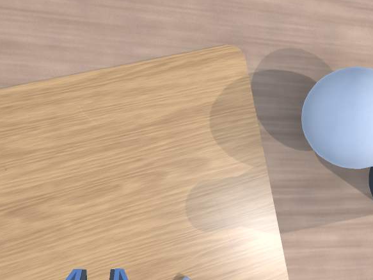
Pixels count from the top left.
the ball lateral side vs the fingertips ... Right.
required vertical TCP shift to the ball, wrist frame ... 1.3 centimetres up.
